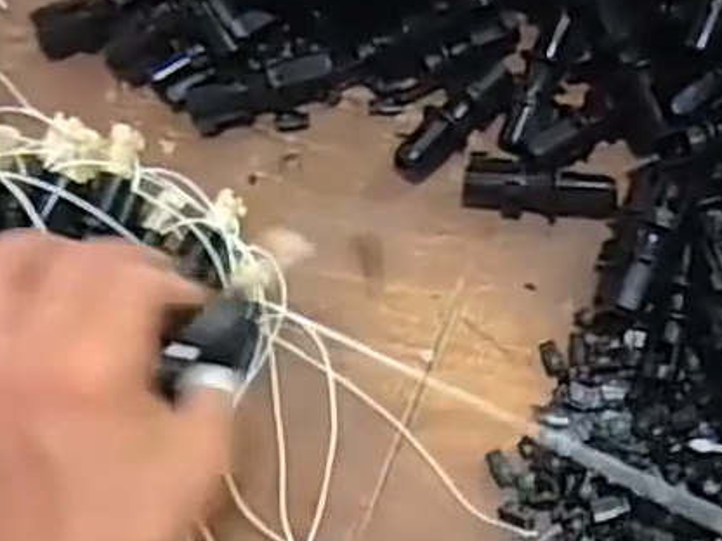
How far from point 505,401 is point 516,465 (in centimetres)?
2.8

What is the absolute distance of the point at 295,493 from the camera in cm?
42.2

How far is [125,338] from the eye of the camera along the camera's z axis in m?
0.34

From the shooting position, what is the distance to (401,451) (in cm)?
42.9

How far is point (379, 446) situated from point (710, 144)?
187 mm

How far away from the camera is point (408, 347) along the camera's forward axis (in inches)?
17.54

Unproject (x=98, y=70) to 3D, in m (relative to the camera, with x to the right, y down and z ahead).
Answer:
(-0.119, -0.093, 0.511)

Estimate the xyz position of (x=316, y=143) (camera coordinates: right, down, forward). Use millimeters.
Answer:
(-18, -58, 491)

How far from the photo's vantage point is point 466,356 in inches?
17.46

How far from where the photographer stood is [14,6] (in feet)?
1.70

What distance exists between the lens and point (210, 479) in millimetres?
338

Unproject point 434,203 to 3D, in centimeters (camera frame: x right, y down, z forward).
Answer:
(3.5, -3.0, 47.3)

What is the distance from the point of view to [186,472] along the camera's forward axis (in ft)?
1.10

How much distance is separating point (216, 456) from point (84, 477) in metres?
0.04

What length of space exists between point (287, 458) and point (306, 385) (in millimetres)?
31

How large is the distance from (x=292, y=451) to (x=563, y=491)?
11.0cm

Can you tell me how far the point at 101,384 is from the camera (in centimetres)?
32.8
